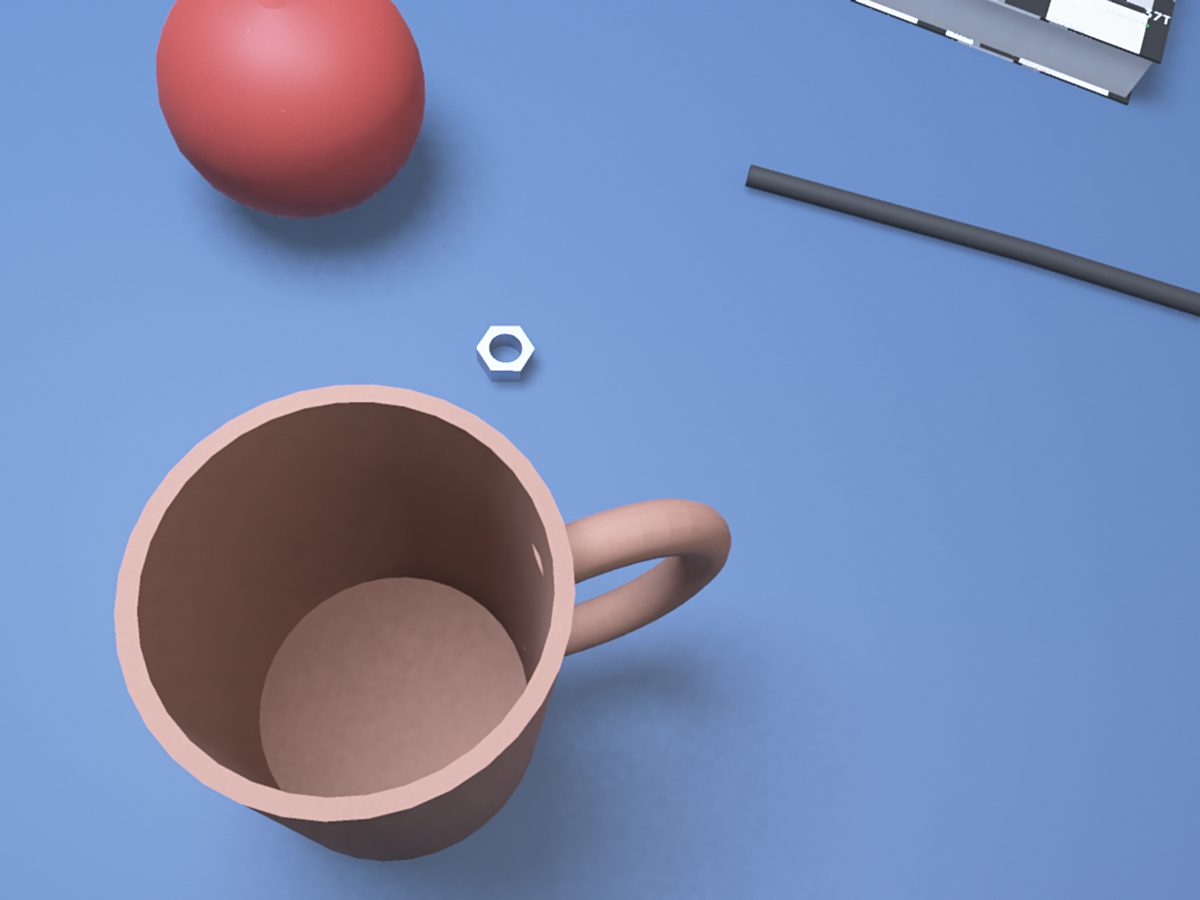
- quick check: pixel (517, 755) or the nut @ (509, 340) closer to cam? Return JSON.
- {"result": "pixel (517, 755)"}
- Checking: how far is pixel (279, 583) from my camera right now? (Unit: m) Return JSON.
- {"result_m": 0.218}
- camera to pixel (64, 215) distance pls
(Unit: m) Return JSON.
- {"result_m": 0.286}
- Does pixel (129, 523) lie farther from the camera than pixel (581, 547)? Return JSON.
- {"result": true}
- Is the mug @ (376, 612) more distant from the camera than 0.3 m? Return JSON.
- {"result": false}
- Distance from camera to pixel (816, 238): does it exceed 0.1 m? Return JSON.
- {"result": true}
